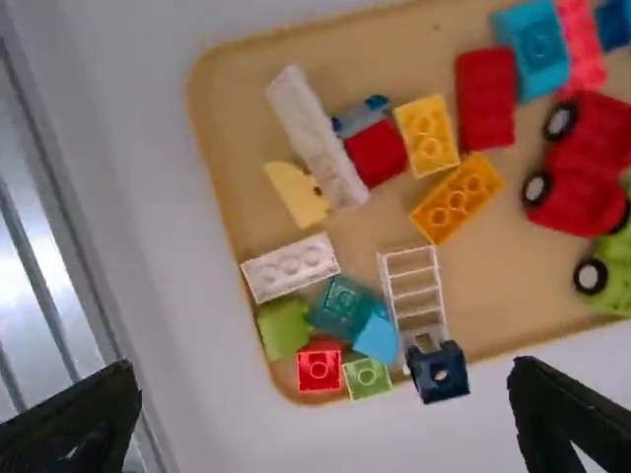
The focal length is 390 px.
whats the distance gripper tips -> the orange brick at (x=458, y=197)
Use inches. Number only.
8.1
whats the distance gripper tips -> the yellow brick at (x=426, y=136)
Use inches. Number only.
7.9
